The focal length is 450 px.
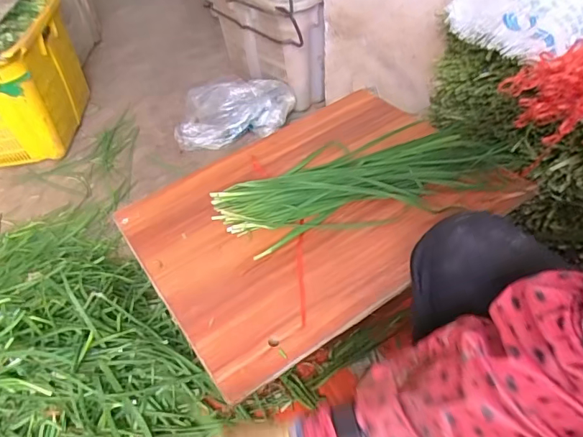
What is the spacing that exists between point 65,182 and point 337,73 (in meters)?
0.898

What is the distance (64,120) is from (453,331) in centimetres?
144.0

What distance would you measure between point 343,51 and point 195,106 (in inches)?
18.83

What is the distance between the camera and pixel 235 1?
1.398m

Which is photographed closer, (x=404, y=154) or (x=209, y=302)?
(x=209, y=302)

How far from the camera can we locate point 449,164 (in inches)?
28.69

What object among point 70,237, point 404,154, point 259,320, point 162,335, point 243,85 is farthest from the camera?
point 243,85

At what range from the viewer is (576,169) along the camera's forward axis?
76.8cm

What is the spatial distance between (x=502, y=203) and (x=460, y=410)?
45.8 cm

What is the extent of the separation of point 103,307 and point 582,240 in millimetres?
883

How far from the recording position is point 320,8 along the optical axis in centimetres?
128.9

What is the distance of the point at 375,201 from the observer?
2.315 ft

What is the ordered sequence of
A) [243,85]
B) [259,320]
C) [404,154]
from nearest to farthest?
[259,320] < [404,154] < [243,85]

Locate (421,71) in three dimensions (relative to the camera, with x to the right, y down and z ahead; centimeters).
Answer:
(30.1, -34.2, 106.6)

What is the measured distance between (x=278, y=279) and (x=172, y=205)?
0.244 m

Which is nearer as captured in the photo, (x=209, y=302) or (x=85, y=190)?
(x=209, y=302)

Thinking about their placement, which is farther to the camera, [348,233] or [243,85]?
[243,85]

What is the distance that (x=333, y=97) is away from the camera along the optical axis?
1.395m

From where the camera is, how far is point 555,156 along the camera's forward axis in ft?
2.575

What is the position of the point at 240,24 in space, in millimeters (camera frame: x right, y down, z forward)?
(-173, -655, 1498)

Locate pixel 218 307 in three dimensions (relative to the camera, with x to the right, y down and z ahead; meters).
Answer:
(-0.098, 0.120, 0.594)

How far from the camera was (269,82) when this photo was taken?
53.72 inches

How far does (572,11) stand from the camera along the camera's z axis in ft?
2.402
